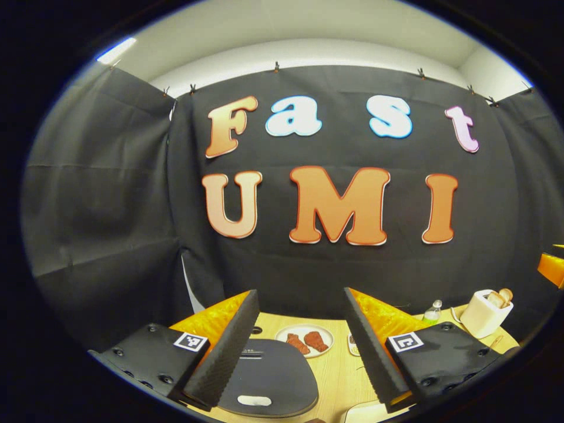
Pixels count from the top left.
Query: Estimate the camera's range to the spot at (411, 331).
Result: roughly 6.3 centimeters
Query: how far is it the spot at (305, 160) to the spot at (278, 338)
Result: roughly 73.1 centimeters
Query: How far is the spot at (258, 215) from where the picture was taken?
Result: roughly 73.6 centimeters
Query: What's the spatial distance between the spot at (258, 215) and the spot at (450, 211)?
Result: roughly 74.4 centimeters
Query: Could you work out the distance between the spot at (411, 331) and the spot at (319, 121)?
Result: roughly 74.8 centimeters
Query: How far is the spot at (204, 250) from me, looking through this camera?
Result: roughly 94.5 centimeters
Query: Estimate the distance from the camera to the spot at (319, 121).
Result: roughly 64.1 centimeters
